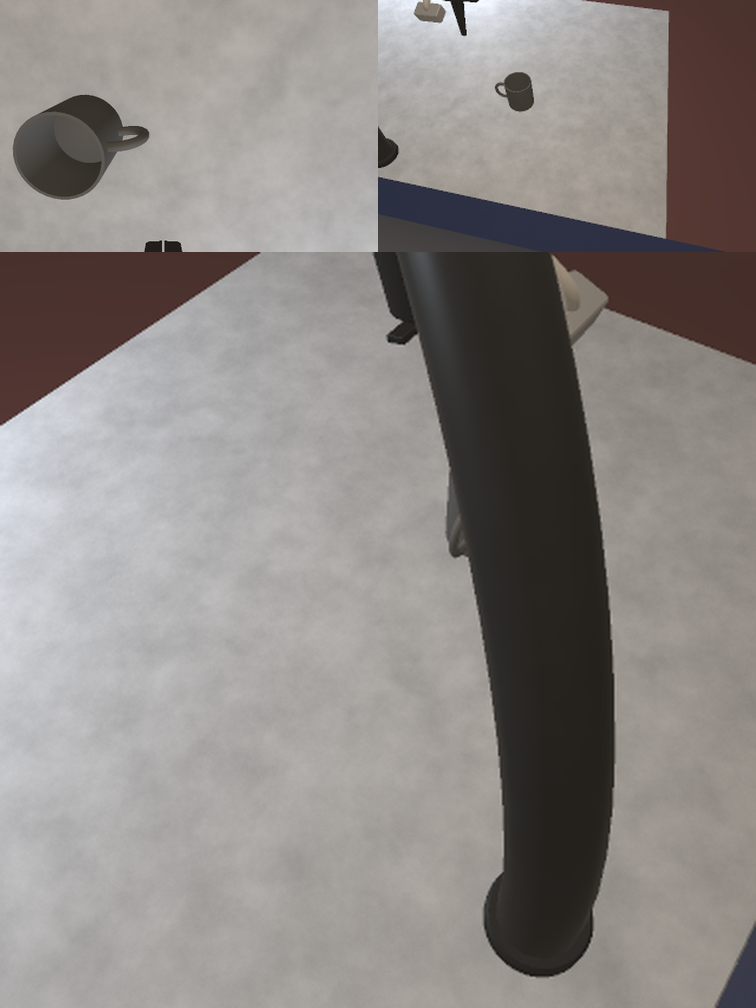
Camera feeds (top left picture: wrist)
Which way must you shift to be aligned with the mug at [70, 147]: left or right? Left.
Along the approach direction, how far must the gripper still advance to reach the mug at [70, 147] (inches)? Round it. 10 in.
